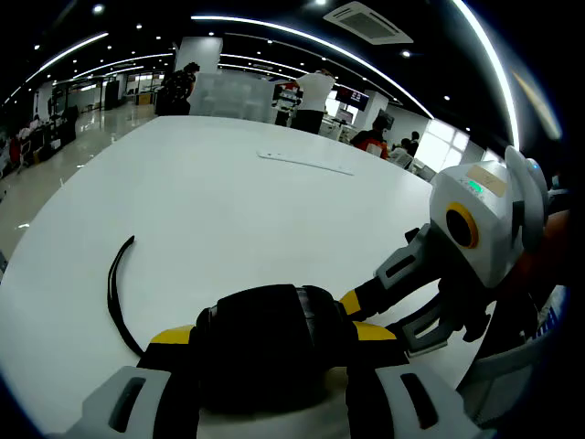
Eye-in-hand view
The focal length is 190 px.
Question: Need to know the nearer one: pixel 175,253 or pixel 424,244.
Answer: Pixel 424,244

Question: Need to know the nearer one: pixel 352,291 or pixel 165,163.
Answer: Pixel 352,291

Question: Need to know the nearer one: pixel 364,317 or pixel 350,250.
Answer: Pixel 364,317

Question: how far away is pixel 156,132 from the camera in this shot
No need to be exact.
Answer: 468 millimeters

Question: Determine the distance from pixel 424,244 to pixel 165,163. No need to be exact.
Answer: 425 millimeters

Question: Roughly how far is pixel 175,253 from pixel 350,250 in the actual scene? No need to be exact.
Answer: 214 millimeters

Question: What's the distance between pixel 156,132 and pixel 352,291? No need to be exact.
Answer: 676 millimeters

